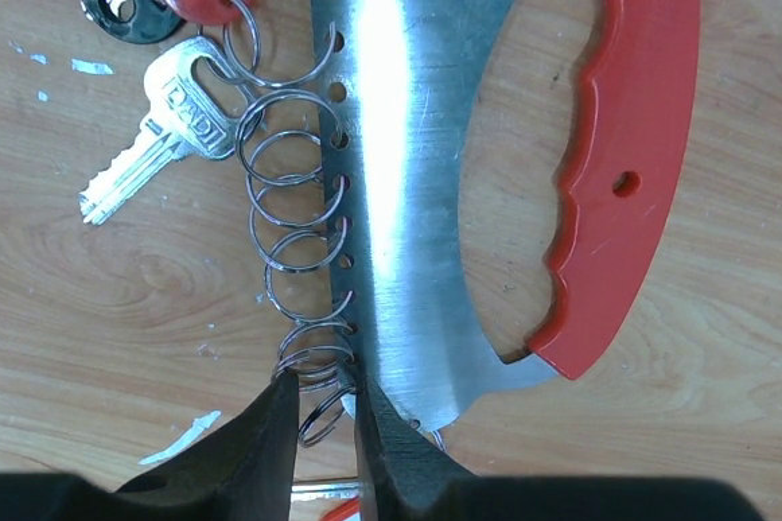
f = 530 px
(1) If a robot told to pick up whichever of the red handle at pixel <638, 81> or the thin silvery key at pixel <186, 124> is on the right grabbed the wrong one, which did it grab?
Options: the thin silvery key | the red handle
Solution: the thin silvery key
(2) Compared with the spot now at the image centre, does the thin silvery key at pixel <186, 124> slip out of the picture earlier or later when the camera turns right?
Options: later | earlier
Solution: earlier
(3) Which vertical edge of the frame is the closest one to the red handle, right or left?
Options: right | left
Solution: right
